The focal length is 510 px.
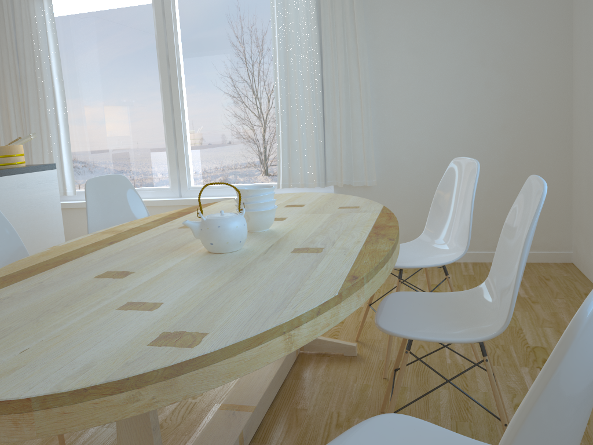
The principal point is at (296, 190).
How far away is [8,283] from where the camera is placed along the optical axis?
4.45 ft

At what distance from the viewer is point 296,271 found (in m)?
1.30

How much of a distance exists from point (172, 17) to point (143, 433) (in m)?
3.70

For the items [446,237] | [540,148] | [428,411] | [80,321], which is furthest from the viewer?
[540,148]

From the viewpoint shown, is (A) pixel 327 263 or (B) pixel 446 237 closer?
(A) pixel 327 263

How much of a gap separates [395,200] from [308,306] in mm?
2982

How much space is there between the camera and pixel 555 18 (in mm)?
3494

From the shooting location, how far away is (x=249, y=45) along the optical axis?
4142mm

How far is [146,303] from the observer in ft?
3.67

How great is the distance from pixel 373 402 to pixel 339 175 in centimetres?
212

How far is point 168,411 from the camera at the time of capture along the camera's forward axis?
2037 millimetres

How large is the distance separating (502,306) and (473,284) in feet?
6.08

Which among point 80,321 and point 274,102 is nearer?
point 80,321

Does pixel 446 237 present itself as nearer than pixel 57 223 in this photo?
Yes

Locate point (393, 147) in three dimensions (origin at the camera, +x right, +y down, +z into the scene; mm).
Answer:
(734, -323, 3877)

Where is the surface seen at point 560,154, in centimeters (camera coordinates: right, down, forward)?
(185, -25, 360)

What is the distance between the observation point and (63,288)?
128 cm

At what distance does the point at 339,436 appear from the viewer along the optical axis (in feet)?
3.36

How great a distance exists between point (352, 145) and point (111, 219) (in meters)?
1.90

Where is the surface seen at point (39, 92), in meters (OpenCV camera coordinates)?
(-2.25, -0.85, 4.47)

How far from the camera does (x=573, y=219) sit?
3619 millimetres

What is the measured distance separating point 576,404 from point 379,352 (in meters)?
1.94

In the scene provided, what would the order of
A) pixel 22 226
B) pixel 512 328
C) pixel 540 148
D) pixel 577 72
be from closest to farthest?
1. pixel 512 328
2. pixel 22 226
3. pixel 577 72
4. pixel 540 148
